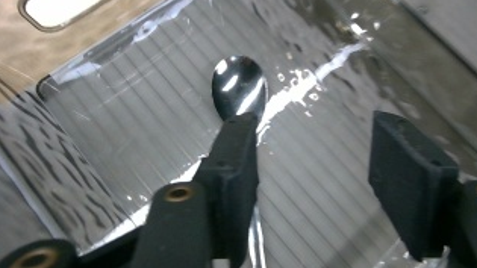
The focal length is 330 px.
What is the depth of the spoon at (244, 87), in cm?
20.9
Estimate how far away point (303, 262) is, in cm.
19.8
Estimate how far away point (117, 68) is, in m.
0.223
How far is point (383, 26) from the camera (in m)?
0.252
